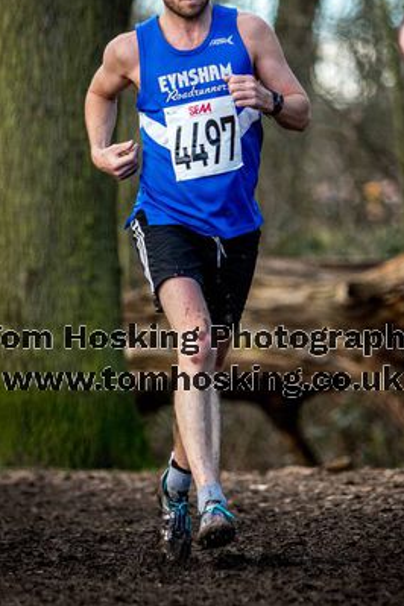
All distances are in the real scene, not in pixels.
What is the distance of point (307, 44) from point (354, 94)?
0.96 meters

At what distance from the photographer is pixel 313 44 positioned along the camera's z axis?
29294mm

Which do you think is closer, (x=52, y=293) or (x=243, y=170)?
(x=243, y=170)

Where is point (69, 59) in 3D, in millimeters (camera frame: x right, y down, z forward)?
(-791, -1446, 16911)

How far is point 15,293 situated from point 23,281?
0.10 m

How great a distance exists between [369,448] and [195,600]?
17587 millimetres

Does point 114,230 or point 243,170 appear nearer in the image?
point 243,170

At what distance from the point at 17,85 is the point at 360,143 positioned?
1293 centimetres

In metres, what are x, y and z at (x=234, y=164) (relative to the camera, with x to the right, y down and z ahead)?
(0.12, -0.51, 10.56)

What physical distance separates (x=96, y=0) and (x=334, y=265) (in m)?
4.77

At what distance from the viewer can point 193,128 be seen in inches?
412

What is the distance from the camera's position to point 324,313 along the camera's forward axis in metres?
20.1

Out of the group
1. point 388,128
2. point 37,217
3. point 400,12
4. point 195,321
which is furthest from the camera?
point 388,128

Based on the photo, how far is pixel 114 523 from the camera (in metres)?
12.9

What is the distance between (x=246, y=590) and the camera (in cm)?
906

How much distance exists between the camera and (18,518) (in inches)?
534

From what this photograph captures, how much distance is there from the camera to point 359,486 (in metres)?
14.5

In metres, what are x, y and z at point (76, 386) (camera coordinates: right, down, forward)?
(-0.75, 0.50, 17.03)

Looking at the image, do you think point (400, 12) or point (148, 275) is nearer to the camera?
point (148, 275)

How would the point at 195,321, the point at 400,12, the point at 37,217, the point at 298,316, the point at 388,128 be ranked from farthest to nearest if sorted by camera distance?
the point at 388,128 → the point at 400,12 → the point at 298,316 → the point at 37,217 → the point at 195,321

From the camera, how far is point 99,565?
10523mm

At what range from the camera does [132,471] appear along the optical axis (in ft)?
56.2

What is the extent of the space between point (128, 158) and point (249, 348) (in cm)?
1094
